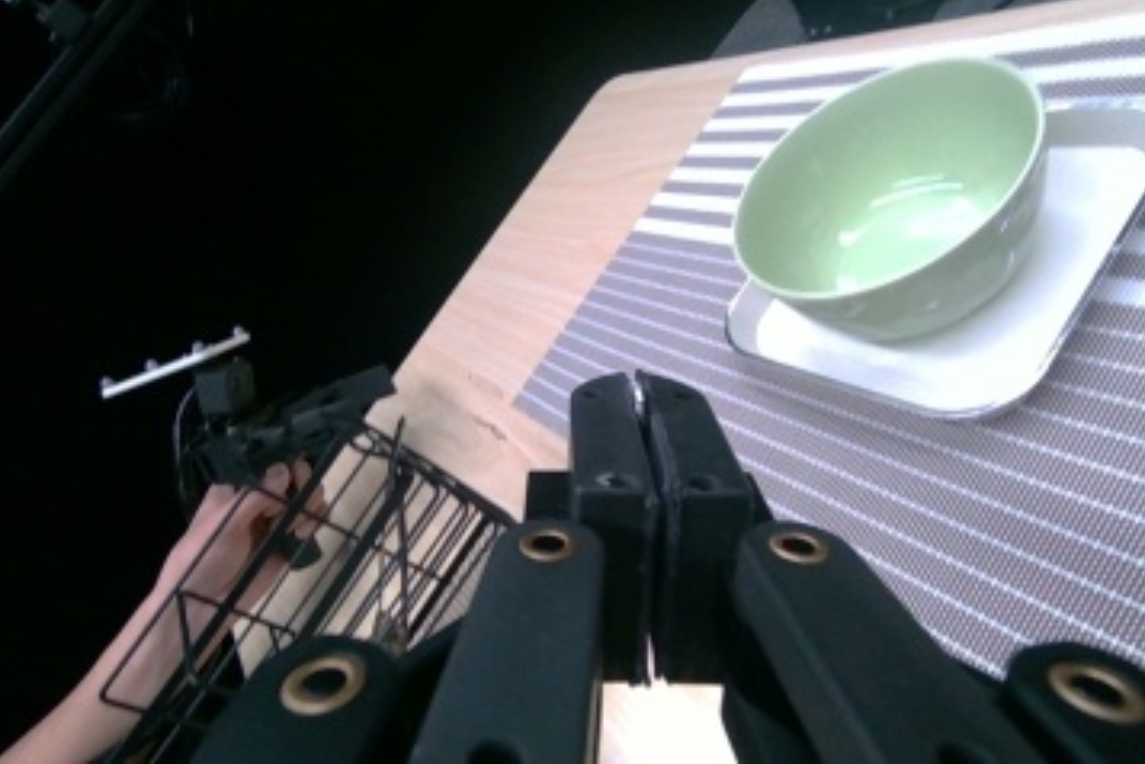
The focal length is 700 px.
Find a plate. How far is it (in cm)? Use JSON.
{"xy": [954, 373], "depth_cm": 27.8}
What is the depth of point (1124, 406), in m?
0.237
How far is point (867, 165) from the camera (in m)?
0.325
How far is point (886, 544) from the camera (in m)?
0.265
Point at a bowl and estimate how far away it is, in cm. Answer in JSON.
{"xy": [890, 200], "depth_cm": 32.6}
